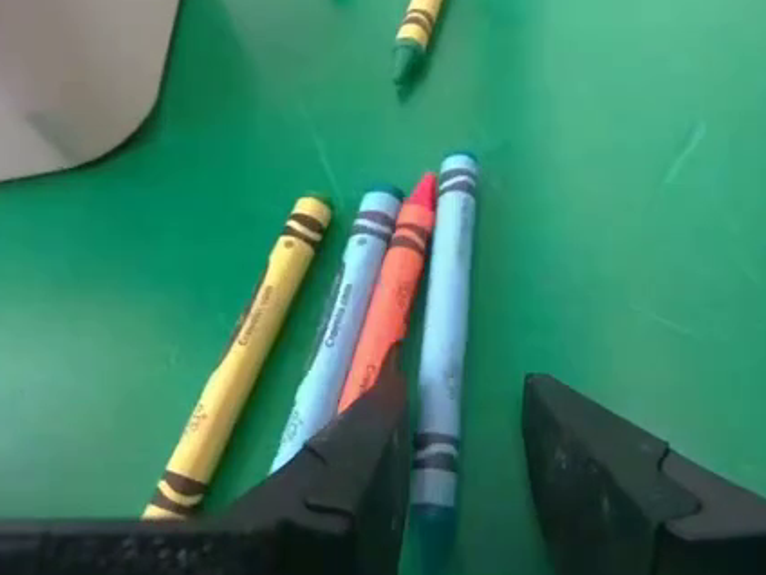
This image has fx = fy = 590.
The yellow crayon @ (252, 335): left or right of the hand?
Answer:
Left
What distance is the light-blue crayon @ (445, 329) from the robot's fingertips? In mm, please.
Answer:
~14 mm
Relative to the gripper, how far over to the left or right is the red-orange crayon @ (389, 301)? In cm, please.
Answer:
1.5 cm left
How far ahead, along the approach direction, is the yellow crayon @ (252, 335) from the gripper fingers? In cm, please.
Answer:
~1.3 cm
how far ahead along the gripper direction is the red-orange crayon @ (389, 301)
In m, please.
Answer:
~0.014 m
